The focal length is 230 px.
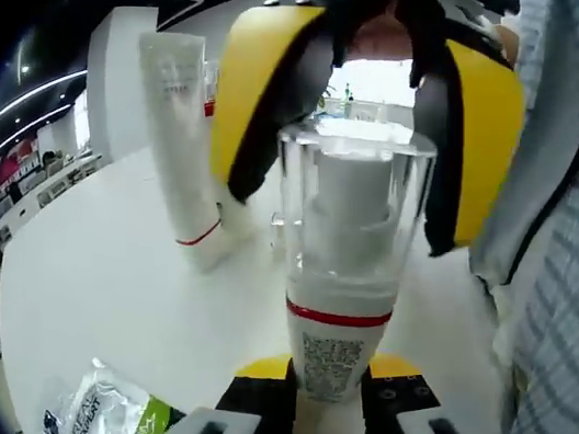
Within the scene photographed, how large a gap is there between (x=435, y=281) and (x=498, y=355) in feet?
0.280

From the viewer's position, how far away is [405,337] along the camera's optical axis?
0.119 meters

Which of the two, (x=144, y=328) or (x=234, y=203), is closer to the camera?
(x=144, y=328)

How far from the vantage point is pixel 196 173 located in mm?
153

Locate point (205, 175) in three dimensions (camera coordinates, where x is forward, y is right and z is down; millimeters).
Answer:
(162, -62, -31)

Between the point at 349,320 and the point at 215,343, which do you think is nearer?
the point at 349,320

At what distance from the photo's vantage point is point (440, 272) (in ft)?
0.553

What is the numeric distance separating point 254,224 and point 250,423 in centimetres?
20.8

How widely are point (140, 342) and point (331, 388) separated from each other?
0.130m

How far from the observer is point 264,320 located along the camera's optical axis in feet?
0.456

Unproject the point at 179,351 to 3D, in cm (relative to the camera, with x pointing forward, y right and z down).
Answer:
(11.7, -7.4, 8.0)

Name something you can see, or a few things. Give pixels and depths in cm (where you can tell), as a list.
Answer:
- sachet [101, 427]
- white tube [188, 146]: 14.1 cm
- white table [105, 289]
- bottle [338, 300]: 5.2 cm

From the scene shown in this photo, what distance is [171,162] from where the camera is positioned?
0.136m

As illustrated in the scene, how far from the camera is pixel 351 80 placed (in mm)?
2113

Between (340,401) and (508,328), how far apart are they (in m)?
0.138

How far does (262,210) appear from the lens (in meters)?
0.272

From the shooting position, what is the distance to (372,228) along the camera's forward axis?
43 millimetres

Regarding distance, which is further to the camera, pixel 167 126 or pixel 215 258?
pixel 215 258
